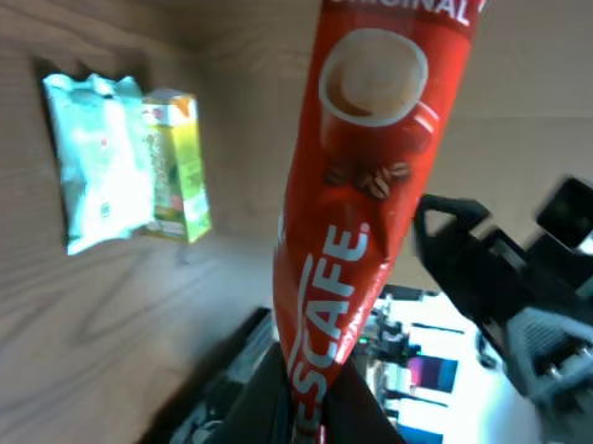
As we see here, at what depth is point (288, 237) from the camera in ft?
0.255

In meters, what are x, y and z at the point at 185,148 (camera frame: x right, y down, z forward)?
(-0.096, -0.064, 0.349)

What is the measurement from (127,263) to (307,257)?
13.50 inches

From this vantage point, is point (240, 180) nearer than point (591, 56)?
Yes

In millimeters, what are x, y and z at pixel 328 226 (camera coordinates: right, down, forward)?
(6, 1, 72)

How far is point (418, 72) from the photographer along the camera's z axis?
6.5 centimetres

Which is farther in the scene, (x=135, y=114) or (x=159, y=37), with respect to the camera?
(x=159, y=37)

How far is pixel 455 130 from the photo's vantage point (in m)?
0.828

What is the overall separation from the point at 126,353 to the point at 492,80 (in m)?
0.792

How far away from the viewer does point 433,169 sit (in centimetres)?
86.1

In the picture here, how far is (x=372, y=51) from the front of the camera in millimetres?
65

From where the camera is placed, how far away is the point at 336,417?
61 mm

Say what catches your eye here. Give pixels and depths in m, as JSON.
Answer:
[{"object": "sachet", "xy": [366, 185], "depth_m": 0.070}]

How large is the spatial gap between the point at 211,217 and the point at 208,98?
5.76 inches

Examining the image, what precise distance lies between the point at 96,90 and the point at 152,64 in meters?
0.094

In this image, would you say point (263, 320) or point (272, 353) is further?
point (263, 320)

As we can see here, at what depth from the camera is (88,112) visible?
286 mm

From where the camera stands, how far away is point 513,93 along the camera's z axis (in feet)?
2.553
